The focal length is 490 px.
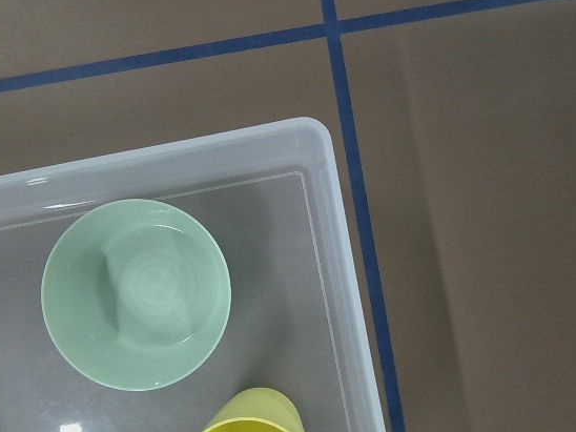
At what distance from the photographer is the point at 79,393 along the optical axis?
1.155 ft

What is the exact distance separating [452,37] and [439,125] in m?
0.065

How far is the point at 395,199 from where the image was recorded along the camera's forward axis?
35.1 cm

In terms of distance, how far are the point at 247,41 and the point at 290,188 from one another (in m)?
0.112

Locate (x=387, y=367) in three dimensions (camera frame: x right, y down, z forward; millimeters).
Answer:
(71, 108, 348)

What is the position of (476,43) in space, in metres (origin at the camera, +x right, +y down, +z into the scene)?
(0.136, -0.125, 0.351)

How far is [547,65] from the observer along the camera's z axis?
1.147 feet

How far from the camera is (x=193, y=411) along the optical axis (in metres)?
0.350

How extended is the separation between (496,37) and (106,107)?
287 millimetres

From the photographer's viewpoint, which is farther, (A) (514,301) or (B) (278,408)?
(A) (514,301)

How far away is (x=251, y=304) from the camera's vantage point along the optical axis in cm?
35.0

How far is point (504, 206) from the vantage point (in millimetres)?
348

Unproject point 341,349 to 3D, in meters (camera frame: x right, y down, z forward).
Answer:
(0.038, 0.095, 0.347)

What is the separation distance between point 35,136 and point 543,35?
376 mm

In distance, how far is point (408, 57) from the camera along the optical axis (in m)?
0.353

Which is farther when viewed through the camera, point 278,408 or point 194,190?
point 194,190

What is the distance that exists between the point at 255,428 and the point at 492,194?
23.6 centimetres

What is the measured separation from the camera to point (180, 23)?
0.357 meters

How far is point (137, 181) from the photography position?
327 mm

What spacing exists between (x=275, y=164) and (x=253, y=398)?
15.8cm

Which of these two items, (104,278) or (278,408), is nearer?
(278,408)
